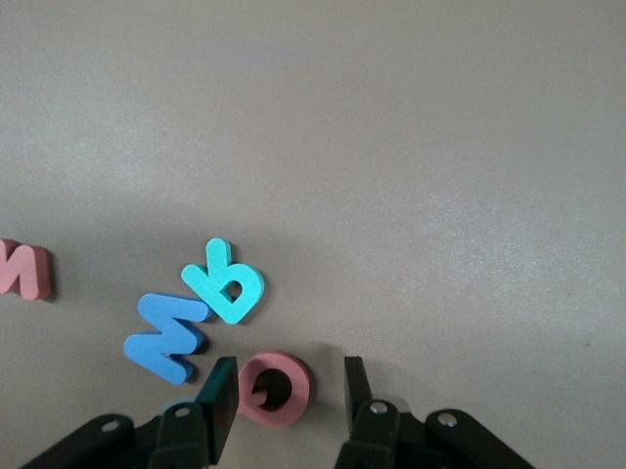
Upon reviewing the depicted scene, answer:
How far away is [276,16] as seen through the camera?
0.182 metres

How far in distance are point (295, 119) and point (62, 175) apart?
0.116 m

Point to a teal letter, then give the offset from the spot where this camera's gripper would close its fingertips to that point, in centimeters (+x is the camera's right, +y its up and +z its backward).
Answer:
(227, 283), offset (-2.9, 3.8, -0.6)

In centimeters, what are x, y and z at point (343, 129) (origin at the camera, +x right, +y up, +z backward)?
(1.4, 5.0, -17.8)

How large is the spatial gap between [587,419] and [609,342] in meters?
0.036

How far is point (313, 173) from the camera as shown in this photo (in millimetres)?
178

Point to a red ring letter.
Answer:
(294, 392)

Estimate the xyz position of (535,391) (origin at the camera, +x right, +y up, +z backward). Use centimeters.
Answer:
(10.0, -7.0, -16.9)

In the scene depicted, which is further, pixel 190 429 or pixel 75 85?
pixel 75 85

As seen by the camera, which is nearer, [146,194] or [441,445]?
[441,445]

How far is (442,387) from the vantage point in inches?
6.73

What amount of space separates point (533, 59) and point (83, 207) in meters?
0.226

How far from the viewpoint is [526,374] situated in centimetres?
17.0

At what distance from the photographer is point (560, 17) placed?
0.178 meters

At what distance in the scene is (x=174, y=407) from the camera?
0.376 feet

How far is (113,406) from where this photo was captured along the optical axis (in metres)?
0.175

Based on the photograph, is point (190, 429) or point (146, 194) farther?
point (146, 194)

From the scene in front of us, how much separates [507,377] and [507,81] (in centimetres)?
13.8

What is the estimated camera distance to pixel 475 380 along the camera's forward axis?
0.171 metres
